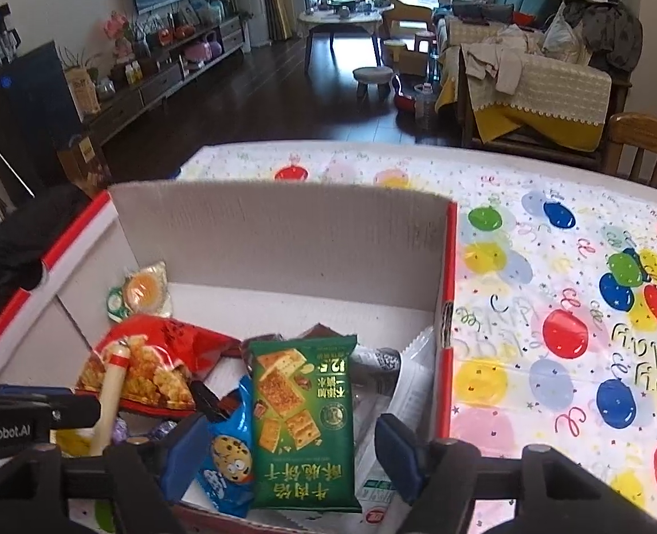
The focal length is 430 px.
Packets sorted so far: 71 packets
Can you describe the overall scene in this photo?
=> An open box with red edges holds several colourful snack packets, with dark gripper parts reaching in from the bottom of the view. It rests on a table with a festive cover, and behind it is a room with a dark floor, a low cabinet and covered seating.
When you look at this picture and think about how far things are from the camera, which would you say is nearer, point (515,31) or the box at (278,236)?
=> the box at (278,236)
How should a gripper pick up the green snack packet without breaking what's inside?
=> Grip it gently by the edge
Point (233,42) closer than 8.3 m to the lens? Answer yes or no.
=> yes
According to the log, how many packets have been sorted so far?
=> 71 packets
What's the camera's distance to the balloon tablecloth at (587,334)? Measure in metres.
=> ~0.32 m
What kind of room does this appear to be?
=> A home living area
Can you tell how far the green cracker packet at (304,420) is from the camera? Measure in metres.
=> ~0.19 m
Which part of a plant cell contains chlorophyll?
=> The chloroplast
